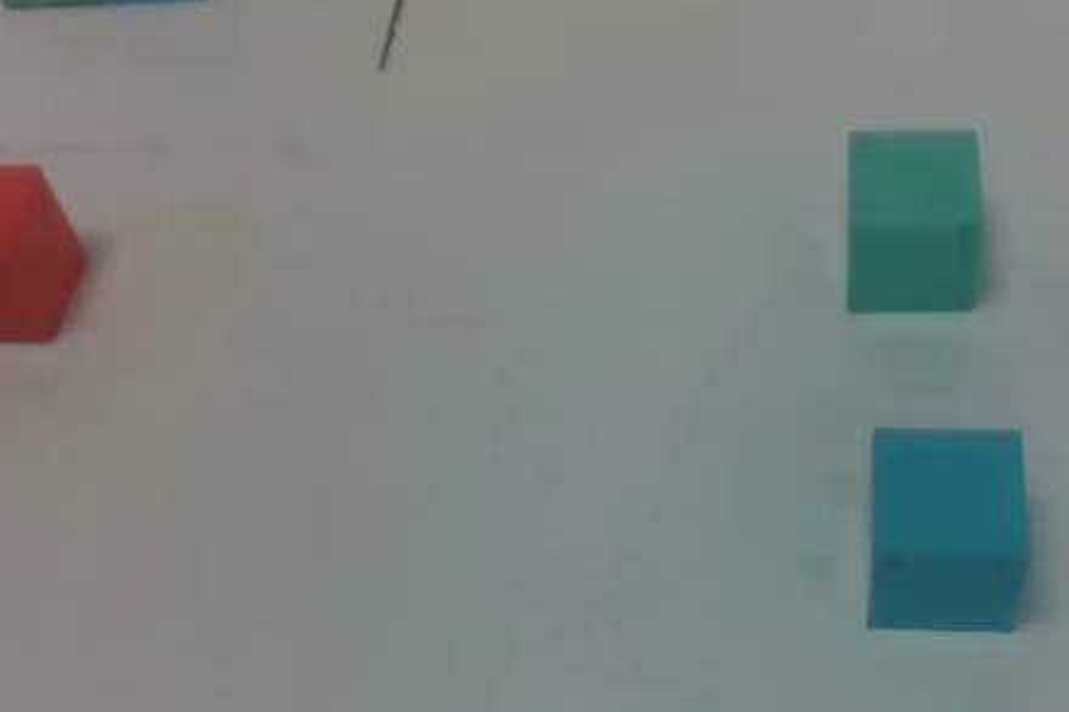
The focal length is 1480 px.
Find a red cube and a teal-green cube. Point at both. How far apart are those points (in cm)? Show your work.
Red cube: at (1, 253), depth: about 45.6 cm
Teal-green cube: at (917, 222), depth: about 44.4 cm
Difference in the image plane: about 27.8 cm
Depth difference = 45.6 - 44.4 = 1.2 cm
Straight-line distance = sqrt(difference in the image plane^2 + depth difference^2) = sqrt(27.8^2 + 1.2^2) = 27.8 cm
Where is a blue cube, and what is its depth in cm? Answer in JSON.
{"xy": [948, 528], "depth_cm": 37.8}
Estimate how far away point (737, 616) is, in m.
0.41
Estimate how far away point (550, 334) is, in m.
0.47
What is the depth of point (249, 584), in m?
0.42
